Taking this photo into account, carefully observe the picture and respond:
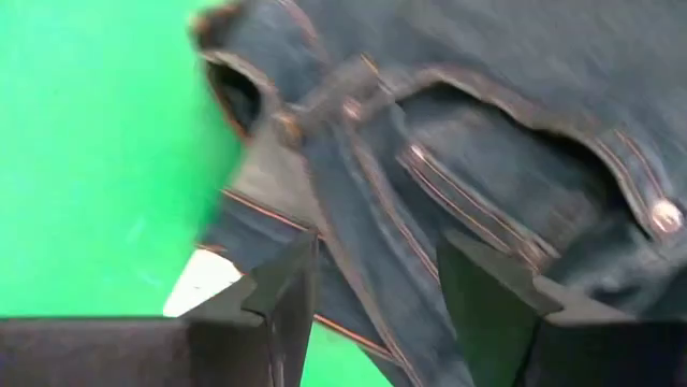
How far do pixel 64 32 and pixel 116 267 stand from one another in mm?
135

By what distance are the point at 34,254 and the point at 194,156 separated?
0.333 ft

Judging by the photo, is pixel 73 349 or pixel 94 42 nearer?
pixel 73 349

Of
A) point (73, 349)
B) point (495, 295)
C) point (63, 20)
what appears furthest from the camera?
point (63, 20)

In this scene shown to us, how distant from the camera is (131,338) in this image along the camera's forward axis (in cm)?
3.4

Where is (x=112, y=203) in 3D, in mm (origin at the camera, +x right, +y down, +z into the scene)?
(-136, 6, 204)

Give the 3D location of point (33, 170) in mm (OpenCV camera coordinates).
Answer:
(-171, -13, 191)

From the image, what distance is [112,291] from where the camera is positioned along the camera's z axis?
0.206m

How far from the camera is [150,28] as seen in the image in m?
0.203

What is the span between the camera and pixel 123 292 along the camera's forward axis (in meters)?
0.208

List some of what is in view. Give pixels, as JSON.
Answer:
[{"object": "jeans", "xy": [483, 119]}]

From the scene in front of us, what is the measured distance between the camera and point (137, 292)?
0.210 m

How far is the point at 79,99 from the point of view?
0.196 meters

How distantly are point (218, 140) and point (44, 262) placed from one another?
118 mm

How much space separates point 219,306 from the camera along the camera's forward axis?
0.201 feet

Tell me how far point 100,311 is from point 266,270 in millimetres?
187

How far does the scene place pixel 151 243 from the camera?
0.212 meters
